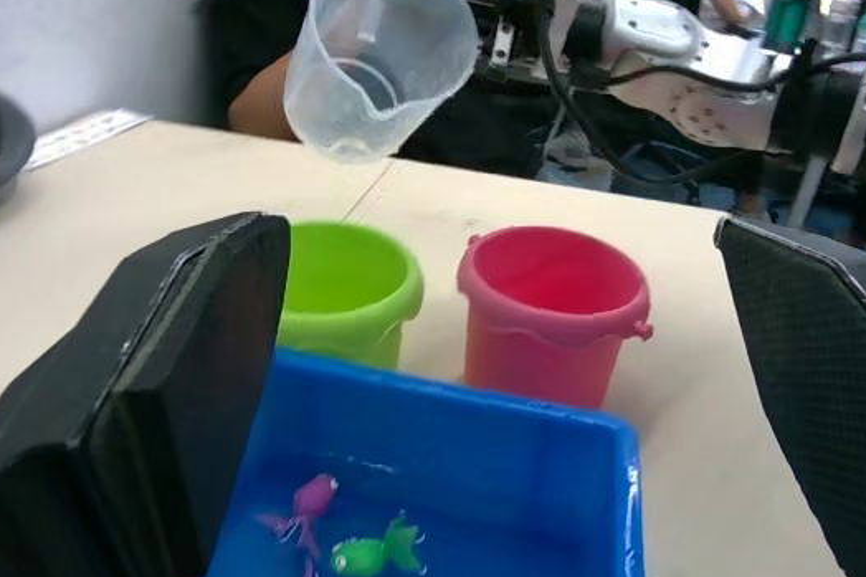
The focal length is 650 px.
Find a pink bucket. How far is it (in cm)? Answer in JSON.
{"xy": [523, 278], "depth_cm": 41.9}
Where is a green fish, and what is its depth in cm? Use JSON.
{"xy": [357, 559], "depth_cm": 26.7}
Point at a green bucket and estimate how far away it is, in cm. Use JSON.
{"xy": [346, 324], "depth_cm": 32.6}
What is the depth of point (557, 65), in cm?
39.4
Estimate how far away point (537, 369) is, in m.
0.35
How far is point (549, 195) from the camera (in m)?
0.73
